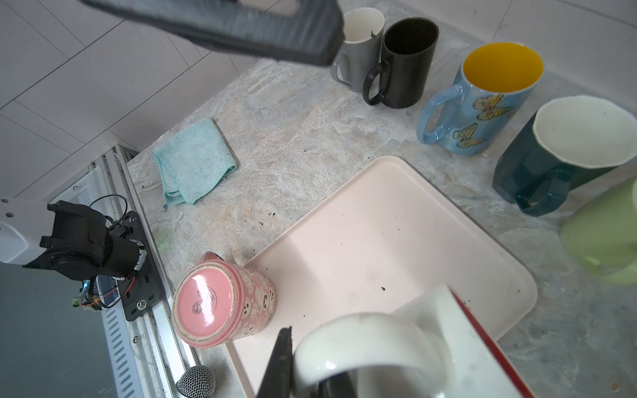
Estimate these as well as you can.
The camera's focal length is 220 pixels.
Question: Camera-to-spot at (387, 343) range?
Answer: 0.063m

Question: Is the spot at (191, 195) out past 0.3m from the camera? Write 1 for yes and 0 for no.
Answer: 1

Question: Compute the depth of the spot at (444, 178) in camera coordinates.
Answer: 0.354m

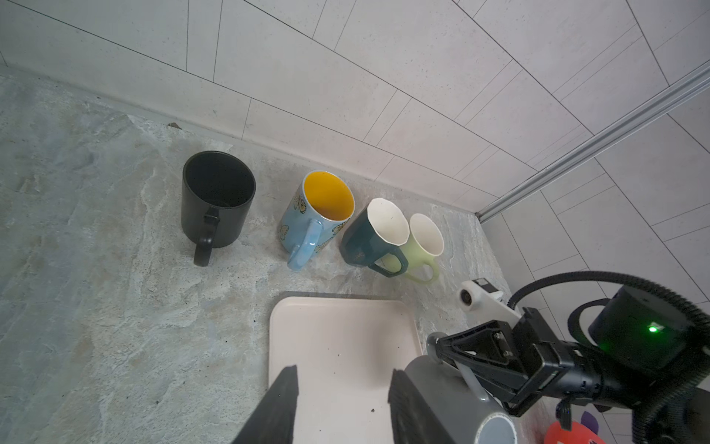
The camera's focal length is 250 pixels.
Question: Camera-to-spot at (298, 236) range?
Answer: 0.365m

Question: Is the spot at (271, 317) out past 0.47m from the camera? Write 1 for yes and 0 for no.
Answer: 0

Question: Compute the depth of the spot at (290, 258) in camera coordinates.
Answer: 0.352m

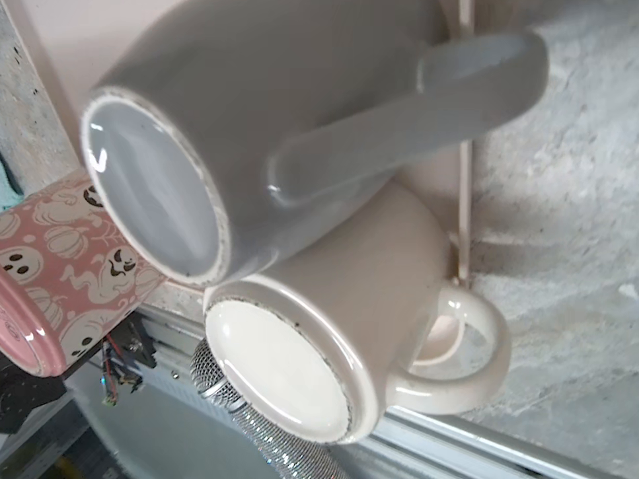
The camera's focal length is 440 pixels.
Question: Camera-to-spot at (264, 361) range?
Answer: 0.164m

Question: Is the spot at (495, 221) out past 0.1m from the camera? Write 1 for yes and 0 for no.
Answer: 1

Question: Compute the depth of the spot at (489, 185) in camera coordinates.
Answer: 0.177m

